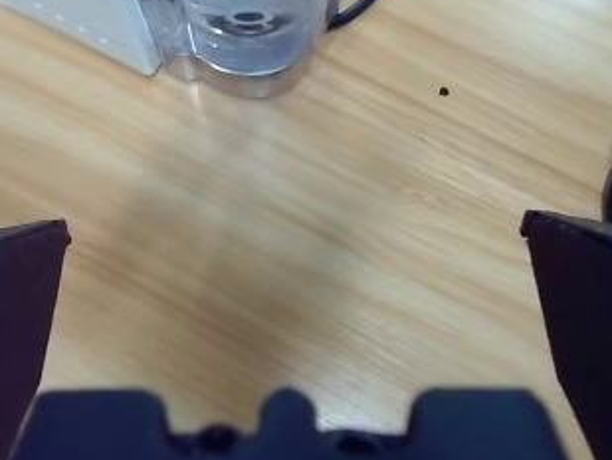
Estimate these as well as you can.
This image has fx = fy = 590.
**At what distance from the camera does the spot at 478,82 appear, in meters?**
0.306 meters.

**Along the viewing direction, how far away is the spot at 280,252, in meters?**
Estimated at 0.281 meters.

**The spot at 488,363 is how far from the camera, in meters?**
About 0.278 meters from the camera.

